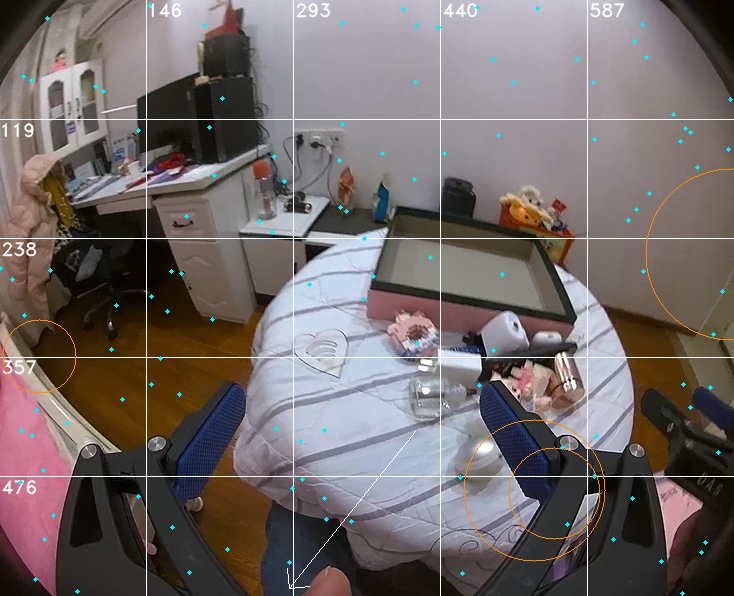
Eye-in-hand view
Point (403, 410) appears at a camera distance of 27.0 centimeters.
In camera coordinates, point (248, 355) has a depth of 118.2 centimeters.
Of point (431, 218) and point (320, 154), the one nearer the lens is point (431, 218).
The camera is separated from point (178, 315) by 133.5 centimeters.
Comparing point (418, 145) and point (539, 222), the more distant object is point (418, 145).
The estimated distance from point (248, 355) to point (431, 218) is 100.8 centimeters.
